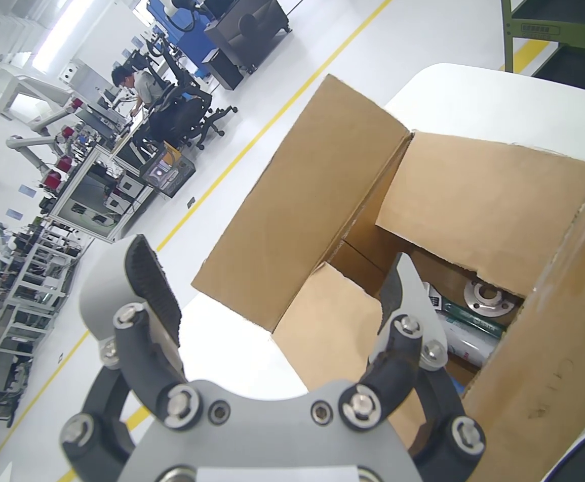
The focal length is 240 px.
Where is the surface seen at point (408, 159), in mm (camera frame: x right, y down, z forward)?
(142, -100, 302)

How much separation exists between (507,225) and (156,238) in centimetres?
283.4

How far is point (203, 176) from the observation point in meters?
2.503

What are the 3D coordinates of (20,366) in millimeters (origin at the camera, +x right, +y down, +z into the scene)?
(-4453, 2071, 3290)

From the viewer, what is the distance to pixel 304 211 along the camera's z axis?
30.4 centimetres

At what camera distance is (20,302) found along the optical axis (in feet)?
10.848

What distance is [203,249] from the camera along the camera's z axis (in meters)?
1.902

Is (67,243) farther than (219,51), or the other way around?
(67,243)

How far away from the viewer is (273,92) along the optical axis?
8.051ft

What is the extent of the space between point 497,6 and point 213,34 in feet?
9.622

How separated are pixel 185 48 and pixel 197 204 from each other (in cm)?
314.8

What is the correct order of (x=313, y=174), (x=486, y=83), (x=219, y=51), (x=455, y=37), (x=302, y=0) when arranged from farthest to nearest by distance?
(x=302, y=0)
(x=219, y=51)
(x=455, y=37)
(x=486, y=83)
(x=313, y=174)

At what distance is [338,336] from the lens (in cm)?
25.5

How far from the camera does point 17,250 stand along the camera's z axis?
3619 mm

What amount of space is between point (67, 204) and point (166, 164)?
58.13 inches

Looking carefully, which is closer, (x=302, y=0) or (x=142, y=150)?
(x=142, y=150)

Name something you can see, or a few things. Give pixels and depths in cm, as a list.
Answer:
- box [313, 186]: 30.1 cm
- metal flange [488, 297]: 32.4 cm

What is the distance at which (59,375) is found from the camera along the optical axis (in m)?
2.515
